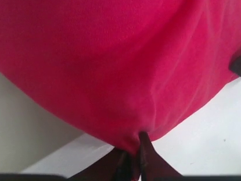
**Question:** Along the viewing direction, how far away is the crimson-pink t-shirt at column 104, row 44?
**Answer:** It's about 12.1 centimeters away.

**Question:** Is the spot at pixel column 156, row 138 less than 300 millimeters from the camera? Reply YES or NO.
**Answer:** YES.

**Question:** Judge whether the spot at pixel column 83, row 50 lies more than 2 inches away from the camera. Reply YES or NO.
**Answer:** YES.

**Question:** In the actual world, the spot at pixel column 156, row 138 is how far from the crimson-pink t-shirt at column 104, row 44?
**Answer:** Roughly 7.9 centimeters.

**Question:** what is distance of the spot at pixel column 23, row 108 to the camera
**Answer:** 12.6 centimeters, roughly.

